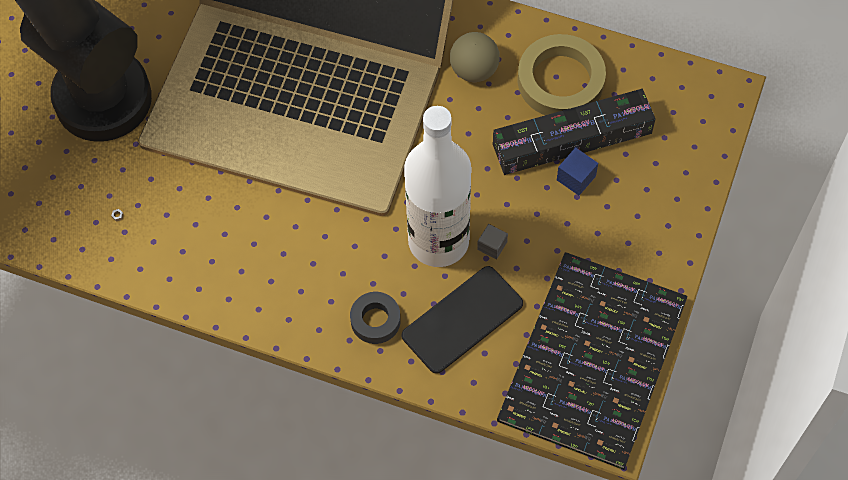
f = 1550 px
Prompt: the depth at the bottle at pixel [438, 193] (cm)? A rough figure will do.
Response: ~173 cm

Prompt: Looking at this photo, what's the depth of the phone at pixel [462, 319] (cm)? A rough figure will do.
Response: ~186 cm

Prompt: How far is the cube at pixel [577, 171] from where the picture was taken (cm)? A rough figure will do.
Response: ~192 cm

